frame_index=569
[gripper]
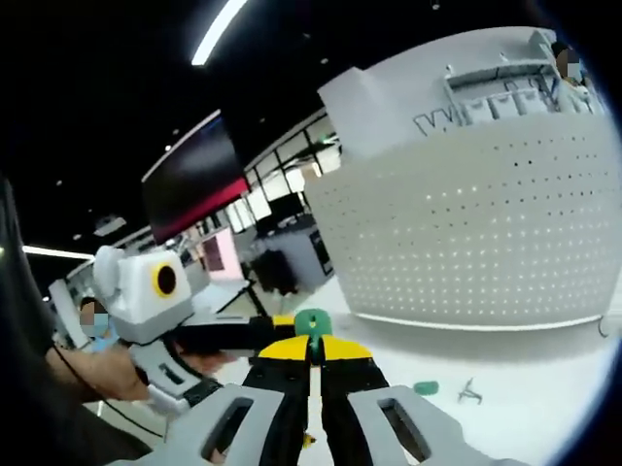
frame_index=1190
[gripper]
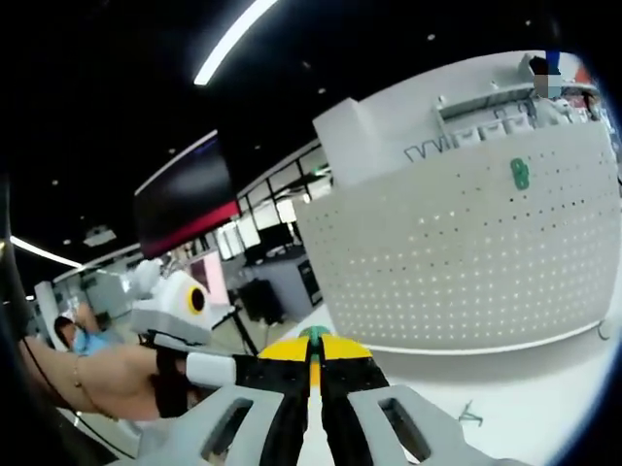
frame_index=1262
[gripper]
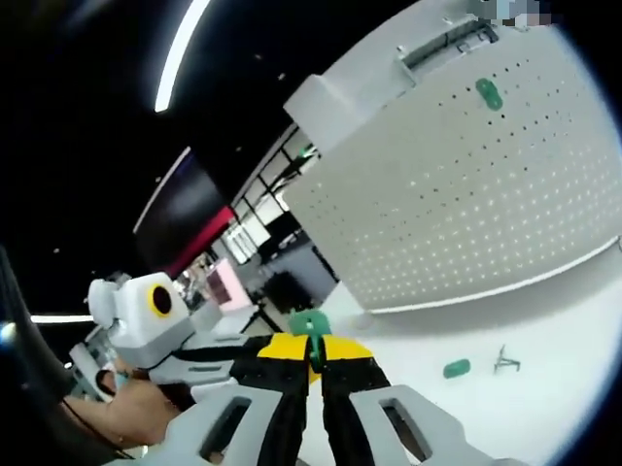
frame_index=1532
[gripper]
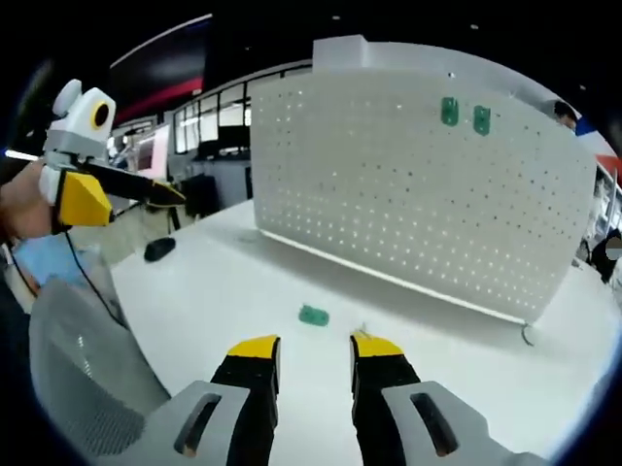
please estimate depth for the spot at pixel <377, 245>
About 361 mm.

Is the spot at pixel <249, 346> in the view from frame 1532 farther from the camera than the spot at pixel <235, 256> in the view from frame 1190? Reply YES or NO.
NO.

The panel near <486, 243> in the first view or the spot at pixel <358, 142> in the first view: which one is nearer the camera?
The panel near <486, 243> in the first view.

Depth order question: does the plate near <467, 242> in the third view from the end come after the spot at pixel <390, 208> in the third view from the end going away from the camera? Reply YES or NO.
NO.

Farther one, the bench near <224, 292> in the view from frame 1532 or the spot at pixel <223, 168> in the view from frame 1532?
The spot at pixel <223, 168> in the view from frame 1532.

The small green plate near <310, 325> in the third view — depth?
About 120 mm.

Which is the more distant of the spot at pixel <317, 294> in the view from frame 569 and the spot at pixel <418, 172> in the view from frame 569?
The spot at pixel <317, 294> in the view from frame 569.

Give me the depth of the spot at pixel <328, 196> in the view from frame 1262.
About 384 mm.

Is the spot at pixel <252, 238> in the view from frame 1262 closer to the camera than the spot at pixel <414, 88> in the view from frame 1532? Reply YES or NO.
NO.

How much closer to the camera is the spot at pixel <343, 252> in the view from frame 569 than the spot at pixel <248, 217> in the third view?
4940 mm.

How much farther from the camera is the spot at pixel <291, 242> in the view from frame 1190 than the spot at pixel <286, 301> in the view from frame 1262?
545 mm.

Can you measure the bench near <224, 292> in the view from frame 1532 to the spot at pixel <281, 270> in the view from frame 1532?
About 118 mm.

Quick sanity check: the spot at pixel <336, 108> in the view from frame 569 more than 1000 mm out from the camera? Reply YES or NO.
YES.

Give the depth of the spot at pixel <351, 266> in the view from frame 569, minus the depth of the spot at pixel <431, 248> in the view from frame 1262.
152 mm.

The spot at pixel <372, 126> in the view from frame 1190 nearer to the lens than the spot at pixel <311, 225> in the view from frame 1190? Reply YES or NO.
NO.

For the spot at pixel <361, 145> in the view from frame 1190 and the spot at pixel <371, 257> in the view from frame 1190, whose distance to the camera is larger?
The spot at pixel <361, 145> in the view from frame 1190.

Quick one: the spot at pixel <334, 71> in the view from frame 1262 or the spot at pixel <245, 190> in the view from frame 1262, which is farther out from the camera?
The spot at pixel <245, 190> in the view from frame 1262.

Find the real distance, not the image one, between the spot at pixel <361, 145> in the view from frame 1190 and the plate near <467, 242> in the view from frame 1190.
About 2648 mm.

